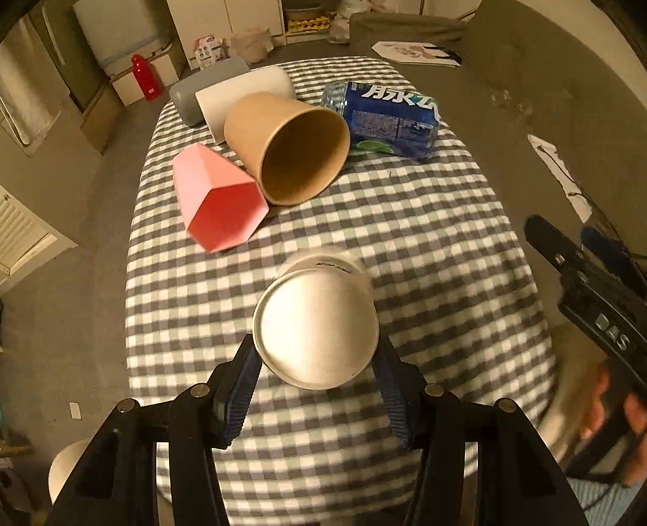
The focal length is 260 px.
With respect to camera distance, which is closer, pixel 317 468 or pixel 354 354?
pixel 354 354

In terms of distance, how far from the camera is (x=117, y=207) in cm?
86.2

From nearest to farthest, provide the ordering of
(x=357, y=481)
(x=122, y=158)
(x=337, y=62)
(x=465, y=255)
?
(x=357, y=481), (x=465, y=255), (x=337, y=62), (x=122, y=158)

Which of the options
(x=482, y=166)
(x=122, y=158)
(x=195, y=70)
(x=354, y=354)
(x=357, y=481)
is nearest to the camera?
(x=354, y=354)

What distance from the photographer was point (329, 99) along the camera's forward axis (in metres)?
0.204

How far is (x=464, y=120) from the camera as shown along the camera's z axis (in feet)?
1.896

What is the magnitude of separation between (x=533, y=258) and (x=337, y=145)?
1.600ft

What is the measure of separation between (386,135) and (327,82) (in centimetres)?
18.6

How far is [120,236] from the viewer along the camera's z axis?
0.807m

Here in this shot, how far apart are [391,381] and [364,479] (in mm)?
128

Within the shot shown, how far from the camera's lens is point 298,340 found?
0.310 feet

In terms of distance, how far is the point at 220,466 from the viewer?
143mm

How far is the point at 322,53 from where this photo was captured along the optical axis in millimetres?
1294

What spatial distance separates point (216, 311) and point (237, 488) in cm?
14.6

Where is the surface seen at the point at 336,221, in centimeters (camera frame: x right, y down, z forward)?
(1.1, -3.6, 22.2)

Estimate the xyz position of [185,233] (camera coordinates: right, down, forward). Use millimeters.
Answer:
(-129, -28, 220)

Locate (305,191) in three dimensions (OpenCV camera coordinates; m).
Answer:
(-0.016, -0.065, 0.231)

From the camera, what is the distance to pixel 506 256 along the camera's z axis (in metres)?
0.204

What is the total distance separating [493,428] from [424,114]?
23.2cm

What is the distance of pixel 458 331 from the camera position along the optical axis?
0.182 metres

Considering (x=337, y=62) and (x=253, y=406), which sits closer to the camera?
(x=253, y=406)

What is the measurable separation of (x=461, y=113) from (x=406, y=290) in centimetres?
68.8
